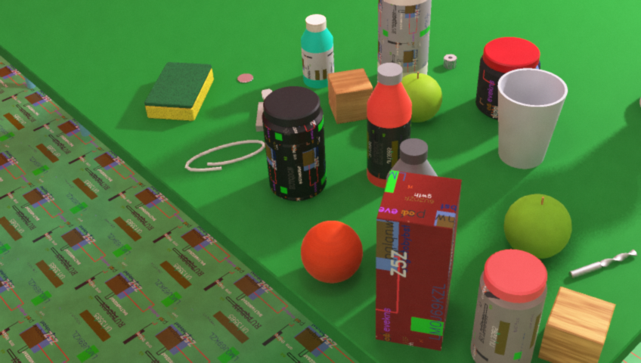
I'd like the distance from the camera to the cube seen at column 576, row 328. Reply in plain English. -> I'd estimate 75.5 centimetres.
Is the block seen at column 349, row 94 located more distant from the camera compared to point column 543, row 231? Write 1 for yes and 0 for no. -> 1
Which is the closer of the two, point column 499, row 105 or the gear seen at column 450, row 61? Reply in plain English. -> Point column 499, row 105 is the nearer one.
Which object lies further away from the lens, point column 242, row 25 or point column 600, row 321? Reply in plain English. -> It would be point column 242, row 25.
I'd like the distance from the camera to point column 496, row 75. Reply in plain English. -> That's 105.8 centimetres.
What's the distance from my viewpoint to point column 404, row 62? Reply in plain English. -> It's roughly 112.6 centimetres from the lens.
